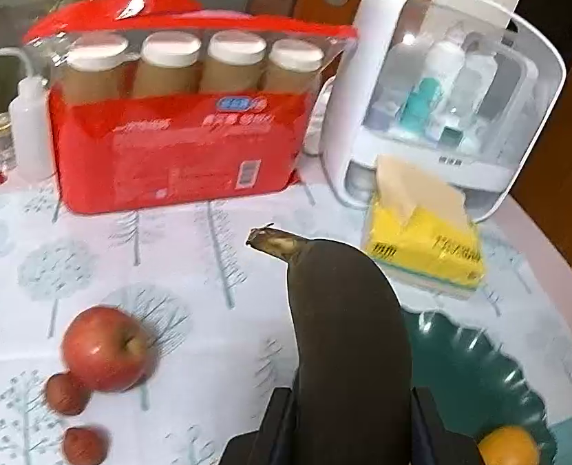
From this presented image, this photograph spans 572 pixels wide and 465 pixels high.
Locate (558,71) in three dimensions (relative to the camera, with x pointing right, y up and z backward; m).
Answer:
(0.323, 0.214, -0.419)

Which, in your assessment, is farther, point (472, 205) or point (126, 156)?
point (472, 205)

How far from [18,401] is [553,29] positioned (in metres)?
2.948

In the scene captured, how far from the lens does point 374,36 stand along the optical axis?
410 millimetres

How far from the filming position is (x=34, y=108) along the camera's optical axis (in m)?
0.423

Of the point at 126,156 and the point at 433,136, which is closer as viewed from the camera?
the point at 126,156

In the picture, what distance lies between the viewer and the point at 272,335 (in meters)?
0.365

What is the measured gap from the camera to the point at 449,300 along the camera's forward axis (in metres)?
0.439

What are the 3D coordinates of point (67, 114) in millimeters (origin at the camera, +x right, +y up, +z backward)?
(-201, 113, -342)

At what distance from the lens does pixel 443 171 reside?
47.7cm

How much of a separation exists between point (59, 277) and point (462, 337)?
0.396m

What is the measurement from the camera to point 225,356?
34.0cm

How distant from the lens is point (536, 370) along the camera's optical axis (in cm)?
38.0

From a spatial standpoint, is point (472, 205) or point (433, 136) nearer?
point (433, 136)

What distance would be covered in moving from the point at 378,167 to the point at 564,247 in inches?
70.72

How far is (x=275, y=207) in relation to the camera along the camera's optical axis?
508 mm

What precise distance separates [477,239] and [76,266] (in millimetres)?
433

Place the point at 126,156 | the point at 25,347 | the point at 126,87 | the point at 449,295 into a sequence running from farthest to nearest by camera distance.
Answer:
the point at 449,295, the point at 126,156, the point at 126,87, the point at 25,347

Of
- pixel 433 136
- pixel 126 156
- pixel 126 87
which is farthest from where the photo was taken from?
pixel 433 136

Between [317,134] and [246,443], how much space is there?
58.6 cm

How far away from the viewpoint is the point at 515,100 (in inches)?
17.70

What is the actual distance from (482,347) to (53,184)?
0.524m

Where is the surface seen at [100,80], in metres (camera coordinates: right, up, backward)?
(-0.167, 0.139, -0.338)
